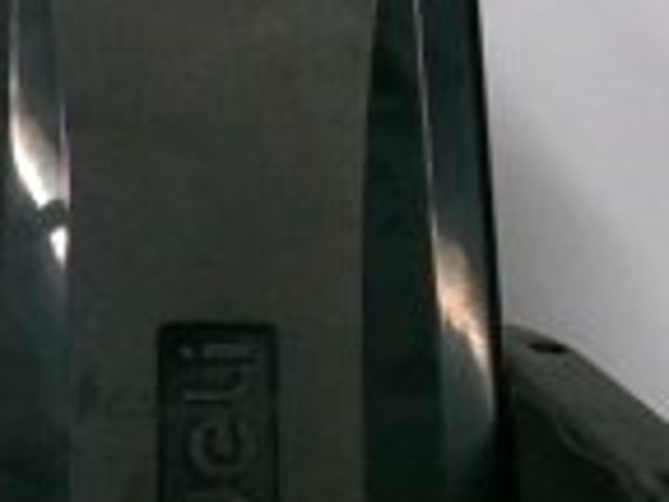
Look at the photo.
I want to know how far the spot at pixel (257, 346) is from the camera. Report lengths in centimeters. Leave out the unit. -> 7.6
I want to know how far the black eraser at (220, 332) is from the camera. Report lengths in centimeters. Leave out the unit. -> 7.5
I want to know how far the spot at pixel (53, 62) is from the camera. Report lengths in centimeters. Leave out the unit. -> 7.8
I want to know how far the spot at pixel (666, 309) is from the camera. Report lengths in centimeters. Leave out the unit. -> 15.5
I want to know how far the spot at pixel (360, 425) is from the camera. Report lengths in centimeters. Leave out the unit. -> 7.6
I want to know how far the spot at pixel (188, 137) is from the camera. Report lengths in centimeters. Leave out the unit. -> 7.9
